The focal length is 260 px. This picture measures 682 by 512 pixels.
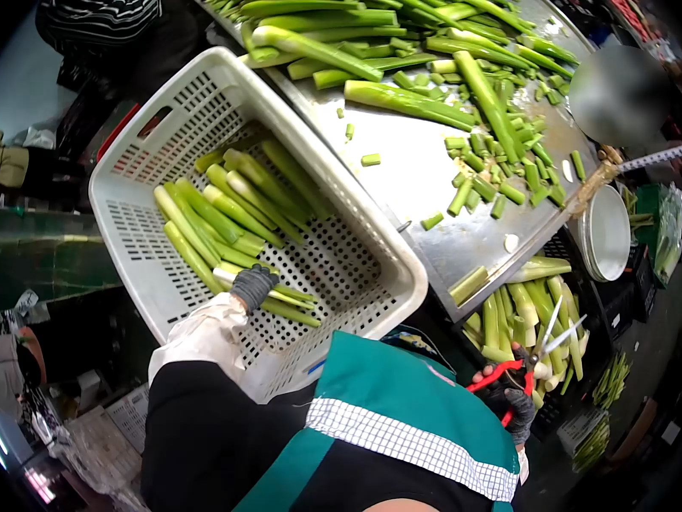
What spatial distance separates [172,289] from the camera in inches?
18.20

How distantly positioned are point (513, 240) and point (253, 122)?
72.0 cm

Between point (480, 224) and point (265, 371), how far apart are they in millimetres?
548

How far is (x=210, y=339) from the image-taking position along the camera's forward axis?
0.342m

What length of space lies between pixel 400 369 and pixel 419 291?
0.451 ft

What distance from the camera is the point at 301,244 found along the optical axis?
65.0 cm

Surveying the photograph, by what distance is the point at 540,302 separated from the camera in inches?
21.24

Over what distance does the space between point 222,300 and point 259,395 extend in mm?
197

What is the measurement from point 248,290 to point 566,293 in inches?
32.02

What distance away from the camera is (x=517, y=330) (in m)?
0.519

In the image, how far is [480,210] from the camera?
416 mm

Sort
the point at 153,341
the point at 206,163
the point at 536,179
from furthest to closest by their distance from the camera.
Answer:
the point at 206,163
the point at 536,179
the point at 153,341

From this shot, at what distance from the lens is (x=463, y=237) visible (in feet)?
1.388

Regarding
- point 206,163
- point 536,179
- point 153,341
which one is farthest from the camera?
point 206,163

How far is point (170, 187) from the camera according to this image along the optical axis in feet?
1.949

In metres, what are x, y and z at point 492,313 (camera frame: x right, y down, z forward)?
(0.393, 0.149, 0.588)

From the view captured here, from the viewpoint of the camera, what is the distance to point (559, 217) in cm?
39.0

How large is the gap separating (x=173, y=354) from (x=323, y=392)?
7.92 inches

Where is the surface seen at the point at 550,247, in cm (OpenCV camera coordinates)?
(57.4, -2.5, 55.0)

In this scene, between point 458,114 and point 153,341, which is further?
point 458,114

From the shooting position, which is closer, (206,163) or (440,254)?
(440,254)

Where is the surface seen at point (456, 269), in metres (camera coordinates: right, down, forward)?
(0.200, 0.024, 0.425)
